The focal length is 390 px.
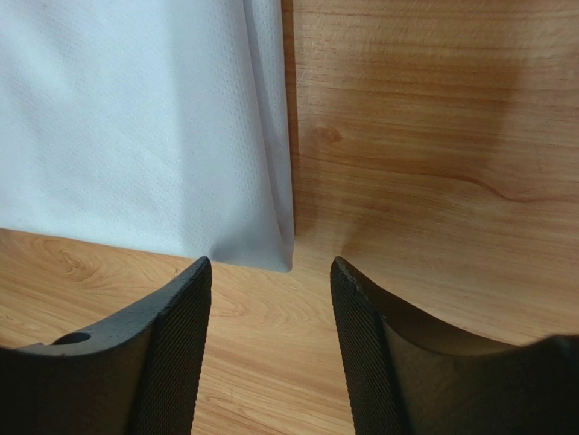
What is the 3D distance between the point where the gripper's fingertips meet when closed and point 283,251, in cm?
0.6

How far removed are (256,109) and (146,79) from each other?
0.044 meters

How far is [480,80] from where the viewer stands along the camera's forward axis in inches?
4.22

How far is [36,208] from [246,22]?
0.155 meters

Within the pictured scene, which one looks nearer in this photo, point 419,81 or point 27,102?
point 419,81

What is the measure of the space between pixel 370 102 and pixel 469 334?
0.073m

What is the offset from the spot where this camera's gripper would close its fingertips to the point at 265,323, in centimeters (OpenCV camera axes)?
(-0.6, 3.5, 4.1)

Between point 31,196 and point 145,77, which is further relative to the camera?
point 31,196

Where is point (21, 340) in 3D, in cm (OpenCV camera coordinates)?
(-22.1, 10.1, 30.9)

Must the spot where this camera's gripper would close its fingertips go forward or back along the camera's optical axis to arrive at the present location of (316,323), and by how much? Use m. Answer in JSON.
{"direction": "forward", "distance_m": 0.029}

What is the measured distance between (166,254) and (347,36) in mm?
119

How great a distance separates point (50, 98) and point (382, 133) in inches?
5.40

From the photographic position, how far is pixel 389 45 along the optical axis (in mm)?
110

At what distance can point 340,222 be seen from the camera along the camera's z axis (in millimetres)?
146

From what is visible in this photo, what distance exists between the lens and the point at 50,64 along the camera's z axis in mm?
150

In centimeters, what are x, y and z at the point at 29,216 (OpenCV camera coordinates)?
(-14.2, 0.0, 20.5)

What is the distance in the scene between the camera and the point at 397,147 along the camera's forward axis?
4.91 inches

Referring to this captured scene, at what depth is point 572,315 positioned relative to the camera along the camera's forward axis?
0.438ft

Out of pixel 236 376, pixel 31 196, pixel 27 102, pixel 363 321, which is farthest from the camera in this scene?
pixel 236 376

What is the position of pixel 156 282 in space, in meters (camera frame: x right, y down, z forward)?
(-0.071, 0.035, 0.205)

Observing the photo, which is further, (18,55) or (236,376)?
(236,376)

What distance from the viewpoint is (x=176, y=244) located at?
16.6 cm

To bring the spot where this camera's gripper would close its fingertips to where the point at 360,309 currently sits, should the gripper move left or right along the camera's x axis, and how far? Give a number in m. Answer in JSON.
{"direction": "right", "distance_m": 0.024}

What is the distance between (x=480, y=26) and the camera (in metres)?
0.101

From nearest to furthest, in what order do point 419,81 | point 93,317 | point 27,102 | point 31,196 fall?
point 419,81, point 27,102, point 31,196, point 93,317

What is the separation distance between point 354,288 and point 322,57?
6.9 centimetres

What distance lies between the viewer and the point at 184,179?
0.149 metres
